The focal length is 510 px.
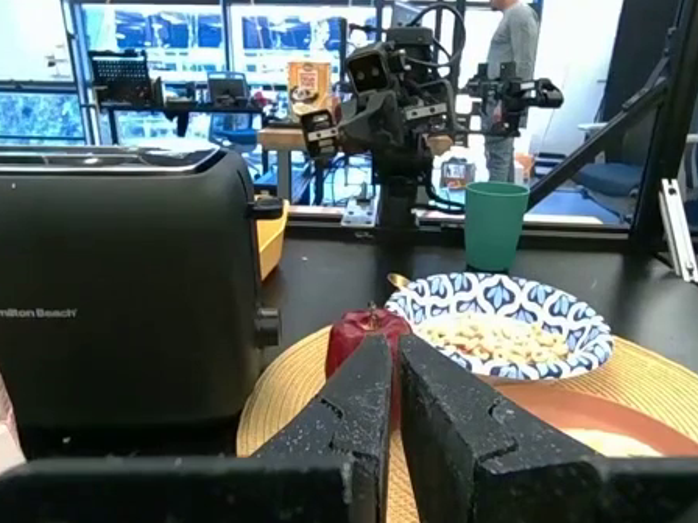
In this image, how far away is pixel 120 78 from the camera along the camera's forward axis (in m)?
3.901

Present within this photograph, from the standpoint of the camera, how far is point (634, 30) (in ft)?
11.121

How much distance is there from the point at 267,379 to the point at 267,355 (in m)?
0.043

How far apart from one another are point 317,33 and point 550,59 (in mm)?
1791

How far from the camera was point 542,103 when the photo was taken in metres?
1.884

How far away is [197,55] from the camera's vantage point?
4.028 meters

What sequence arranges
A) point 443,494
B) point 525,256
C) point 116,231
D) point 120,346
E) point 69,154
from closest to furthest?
1. point 443,494
2. point 116,231
3. point 120,346
4. point 69,154
5. point 525,256

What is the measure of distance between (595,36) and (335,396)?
409.5cm

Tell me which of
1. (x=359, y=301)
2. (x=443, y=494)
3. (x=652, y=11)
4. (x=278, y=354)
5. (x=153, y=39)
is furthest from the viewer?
(x=153, y=39)

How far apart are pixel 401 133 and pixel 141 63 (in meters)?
3.957

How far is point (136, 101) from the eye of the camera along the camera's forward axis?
154.31 inches

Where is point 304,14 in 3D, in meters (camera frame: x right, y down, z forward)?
(-0.352, -1.952, 4.005)

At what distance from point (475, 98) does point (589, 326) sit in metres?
1.783

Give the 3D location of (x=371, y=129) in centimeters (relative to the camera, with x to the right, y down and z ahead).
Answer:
(2.5, -14.4, 55.4)

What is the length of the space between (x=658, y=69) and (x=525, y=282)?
0.413 meters

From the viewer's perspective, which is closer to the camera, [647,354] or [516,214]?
[647,354]

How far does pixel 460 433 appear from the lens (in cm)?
6.4

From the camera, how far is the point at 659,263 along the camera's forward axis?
687 millimetres

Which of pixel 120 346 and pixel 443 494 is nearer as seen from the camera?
pixel 443 494

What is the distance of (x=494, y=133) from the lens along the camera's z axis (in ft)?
6.779

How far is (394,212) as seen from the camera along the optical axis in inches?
29.50

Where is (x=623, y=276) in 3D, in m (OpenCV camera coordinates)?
(0.350, 0.019, 0.640)

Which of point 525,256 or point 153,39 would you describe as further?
point 153,39
